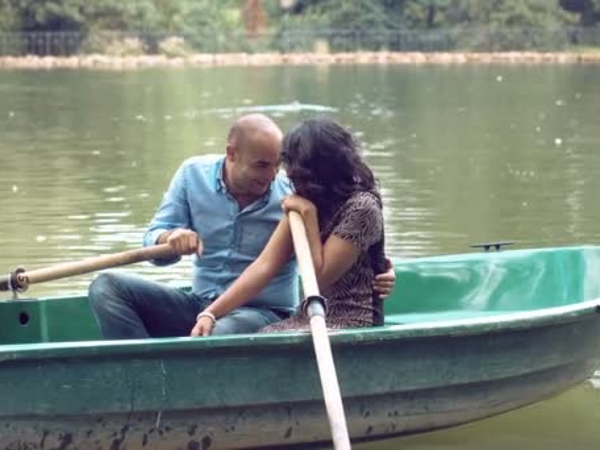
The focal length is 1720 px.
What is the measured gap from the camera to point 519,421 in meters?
7.24

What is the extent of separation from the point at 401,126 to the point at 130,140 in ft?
13.6

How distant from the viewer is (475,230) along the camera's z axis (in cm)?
1243

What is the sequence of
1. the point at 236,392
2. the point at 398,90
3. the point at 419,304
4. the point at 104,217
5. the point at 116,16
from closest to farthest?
the point at 236,392
the point at 419,304
the point at 104,217
the point at 398,90
the point at 116,16

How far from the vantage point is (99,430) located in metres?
5.97

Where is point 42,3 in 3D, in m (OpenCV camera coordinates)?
(-9.07, -7.82, 60.71)

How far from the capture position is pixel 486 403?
6734 millimetres

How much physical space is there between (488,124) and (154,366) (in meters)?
19.0

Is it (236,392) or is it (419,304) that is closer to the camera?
(236,392)

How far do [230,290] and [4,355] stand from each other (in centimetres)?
98

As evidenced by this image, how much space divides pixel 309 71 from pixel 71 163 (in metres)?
32.1

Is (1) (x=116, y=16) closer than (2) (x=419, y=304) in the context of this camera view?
No

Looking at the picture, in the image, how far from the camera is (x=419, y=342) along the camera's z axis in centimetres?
618

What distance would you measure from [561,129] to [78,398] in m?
17.9

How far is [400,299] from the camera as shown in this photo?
7.99 meters

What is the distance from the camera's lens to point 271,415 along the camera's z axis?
618 cm

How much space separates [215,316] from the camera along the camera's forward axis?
6.30m

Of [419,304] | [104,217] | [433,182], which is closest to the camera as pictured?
[419,304]

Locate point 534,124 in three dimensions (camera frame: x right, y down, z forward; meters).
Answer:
(3.31, -1.42, 24.25)

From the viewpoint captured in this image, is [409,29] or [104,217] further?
[409,29]

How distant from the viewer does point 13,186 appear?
52.5 ft

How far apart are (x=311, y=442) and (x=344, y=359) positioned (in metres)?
0.39

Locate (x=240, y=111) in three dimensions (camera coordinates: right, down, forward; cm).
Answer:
(-97, -184, 2777)
